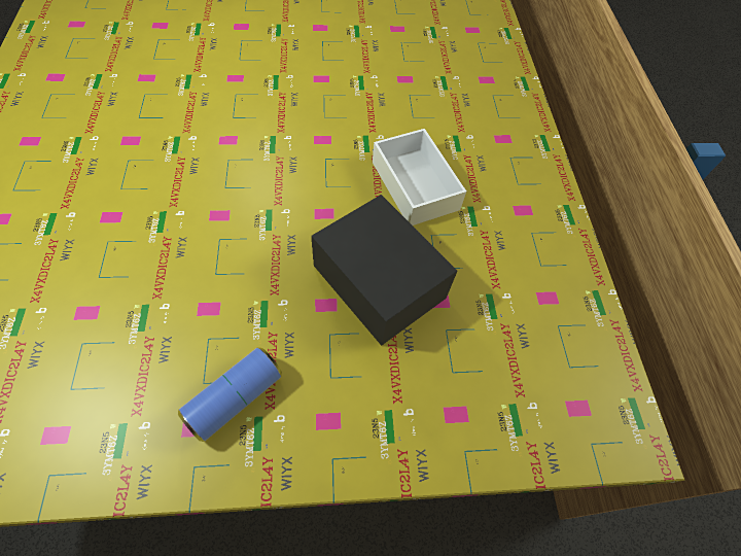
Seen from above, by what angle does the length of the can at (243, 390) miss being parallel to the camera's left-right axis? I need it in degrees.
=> 44 deg.
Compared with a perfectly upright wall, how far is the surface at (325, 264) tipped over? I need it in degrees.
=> 0 deg.
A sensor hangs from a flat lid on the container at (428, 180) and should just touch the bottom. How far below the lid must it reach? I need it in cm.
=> 5 centimeters.
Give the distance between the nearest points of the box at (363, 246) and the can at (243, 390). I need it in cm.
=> 14 centimeters.
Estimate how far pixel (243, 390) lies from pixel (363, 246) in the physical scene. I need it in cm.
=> 26 centimeters.
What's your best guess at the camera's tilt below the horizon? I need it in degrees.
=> 60 deg.
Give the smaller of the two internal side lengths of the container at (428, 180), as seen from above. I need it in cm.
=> 9 centimeters.
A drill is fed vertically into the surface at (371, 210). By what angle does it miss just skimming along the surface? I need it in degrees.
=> 90 deg.
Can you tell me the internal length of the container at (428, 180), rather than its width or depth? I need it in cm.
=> 15 centimeters.
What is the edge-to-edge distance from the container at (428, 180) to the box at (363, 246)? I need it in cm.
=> 4 centimeters.
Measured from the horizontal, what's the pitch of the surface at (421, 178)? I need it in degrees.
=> 0 deg.
